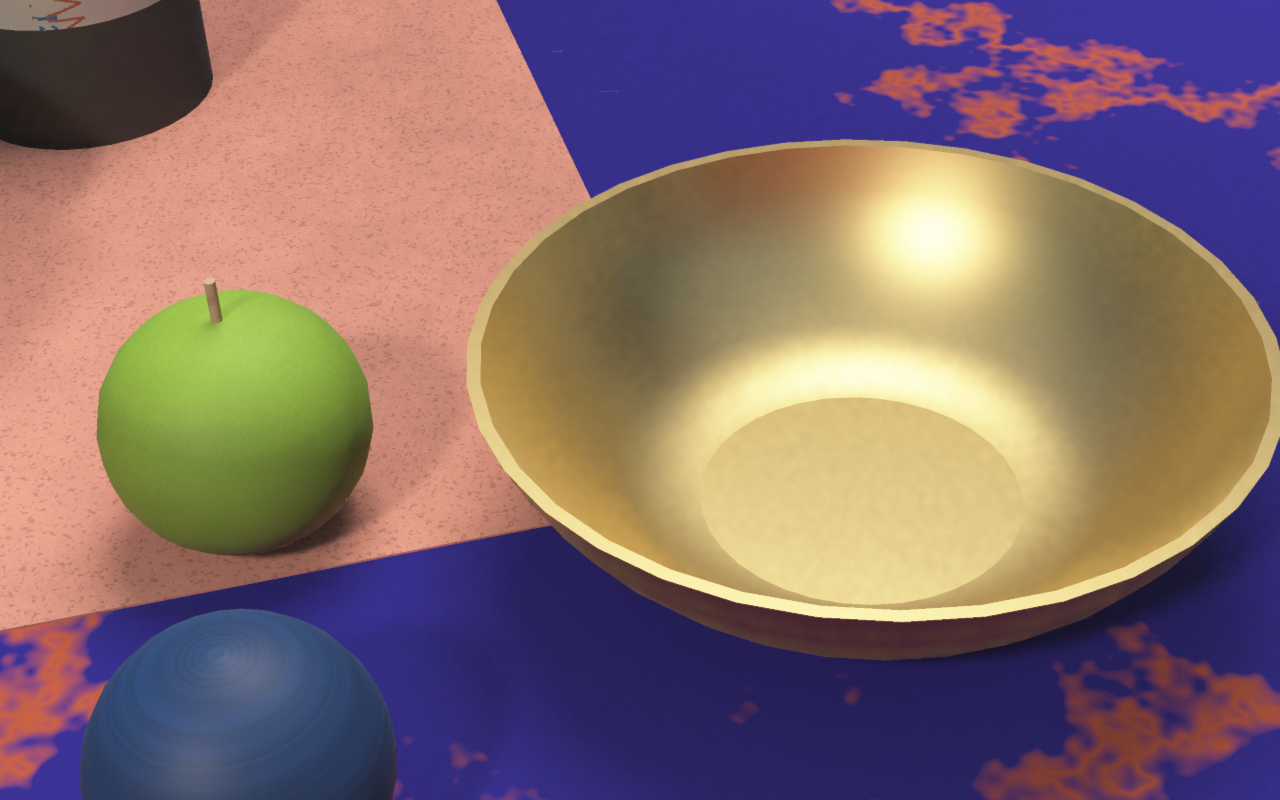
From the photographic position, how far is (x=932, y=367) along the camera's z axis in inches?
19.04

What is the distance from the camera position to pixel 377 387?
1.623 ft

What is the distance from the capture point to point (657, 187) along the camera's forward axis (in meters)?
0.481

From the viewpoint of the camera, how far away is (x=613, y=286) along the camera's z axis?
474 millimetres

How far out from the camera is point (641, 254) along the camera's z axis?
0.480 metres

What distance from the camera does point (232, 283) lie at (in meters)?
0.534

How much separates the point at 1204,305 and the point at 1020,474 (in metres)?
0.057

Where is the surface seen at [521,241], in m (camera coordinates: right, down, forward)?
(-0.033, -0.044, 0.547)

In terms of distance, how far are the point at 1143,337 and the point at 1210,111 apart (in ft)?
0.551

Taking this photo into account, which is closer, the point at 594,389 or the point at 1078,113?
the point at 594,389

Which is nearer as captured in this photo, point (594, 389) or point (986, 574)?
point (986, 574)

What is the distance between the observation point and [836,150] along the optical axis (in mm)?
491

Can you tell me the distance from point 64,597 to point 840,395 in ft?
0.619

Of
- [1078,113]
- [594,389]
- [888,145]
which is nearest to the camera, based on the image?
[594,389]

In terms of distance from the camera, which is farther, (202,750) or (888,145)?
(888,145)

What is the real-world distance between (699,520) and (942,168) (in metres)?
0.114

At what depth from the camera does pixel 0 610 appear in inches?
17.03

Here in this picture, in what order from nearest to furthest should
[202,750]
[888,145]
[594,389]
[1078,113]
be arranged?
[202,750], [594,389], [888,145], [1078,113]

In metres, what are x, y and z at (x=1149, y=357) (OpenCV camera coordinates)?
(0.118, -0.010, 0.453)

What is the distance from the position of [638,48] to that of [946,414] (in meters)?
0.218

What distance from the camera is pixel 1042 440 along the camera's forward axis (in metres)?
0.462

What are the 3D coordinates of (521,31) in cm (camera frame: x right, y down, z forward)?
(-4.0, -12.3, 65.2)

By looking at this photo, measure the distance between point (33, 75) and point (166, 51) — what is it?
40 millimetres
